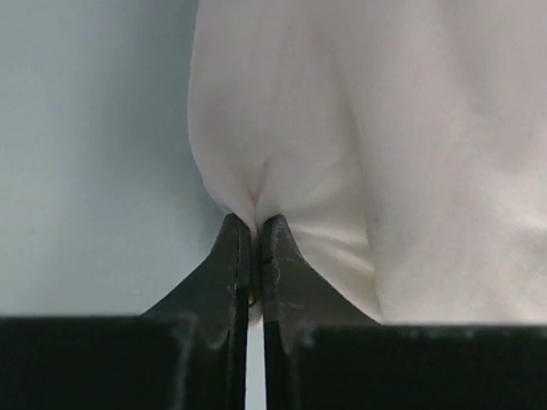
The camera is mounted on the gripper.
**Question:** If I'm looking through this camera, how far away is point column 214, row 154? Reply in plain English.
**Answer:** Its depth is about 150 mm.

**Question:** If I'm looking through this camera, how far away is point column 117, row 59? Reply in plain English.
**Answer:** Its depth is about 134 mm.

**Question:** If I'm looking through this camera, how far away is point column 225, row 309? Reply in plain English.
**Answer:** Its depth is about 83 mm.

**Question:** If I'm looking through this camera, how far away is point column 381, row 198? Reply in plain English.
**Answer:** Its depth is about 155 mm.

